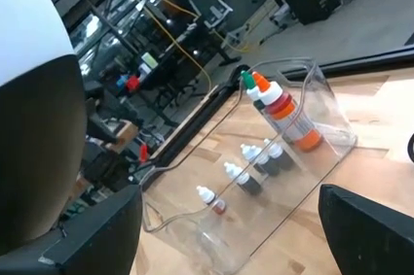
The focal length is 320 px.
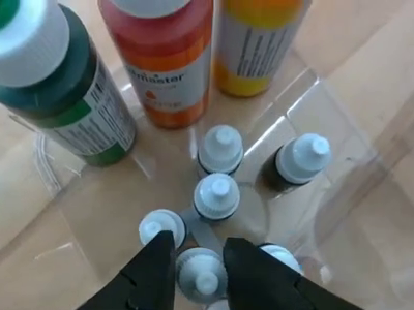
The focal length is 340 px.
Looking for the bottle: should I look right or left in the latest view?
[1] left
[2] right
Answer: [1] left
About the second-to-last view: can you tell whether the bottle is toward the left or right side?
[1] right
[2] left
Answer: [1] right
